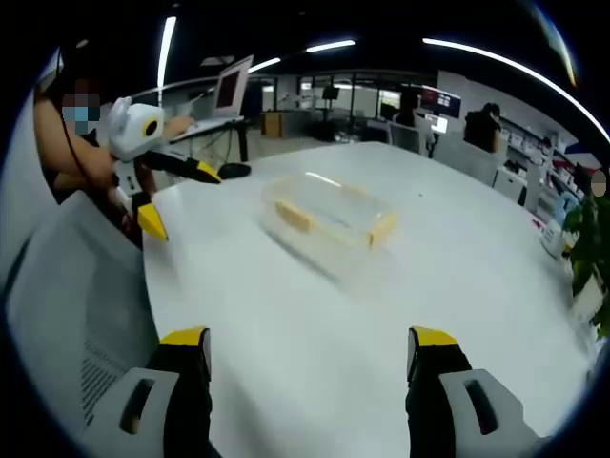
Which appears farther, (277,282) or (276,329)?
(277,282)

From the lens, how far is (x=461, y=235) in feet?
1.08

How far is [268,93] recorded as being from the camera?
4439 millimetres

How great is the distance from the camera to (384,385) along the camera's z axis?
137 mm

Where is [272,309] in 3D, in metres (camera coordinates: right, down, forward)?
(-0.040, 0.081, 0.206)

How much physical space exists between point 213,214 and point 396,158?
2.478 feet

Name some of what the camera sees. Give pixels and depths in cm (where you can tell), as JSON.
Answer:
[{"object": "container", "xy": [328, 218]}, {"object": "laptop", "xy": [233, 86], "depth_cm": 57.6}]

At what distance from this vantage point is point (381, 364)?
0.507 feet

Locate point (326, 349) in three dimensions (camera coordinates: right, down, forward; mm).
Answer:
(17, 110, 171)

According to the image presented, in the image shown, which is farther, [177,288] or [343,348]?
[177,288]

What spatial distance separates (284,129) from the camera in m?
4.42

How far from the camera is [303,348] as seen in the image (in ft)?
0.56

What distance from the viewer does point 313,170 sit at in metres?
0.56

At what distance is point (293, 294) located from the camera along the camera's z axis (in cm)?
22.4

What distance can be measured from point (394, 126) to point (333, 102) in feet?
11.58

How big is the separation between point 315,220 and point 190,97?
19.880 feet

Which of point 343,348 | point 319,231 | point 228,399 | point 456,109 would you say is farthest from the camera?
point 456,109

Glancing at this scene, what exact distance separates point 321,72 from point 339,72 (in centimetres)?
50.1
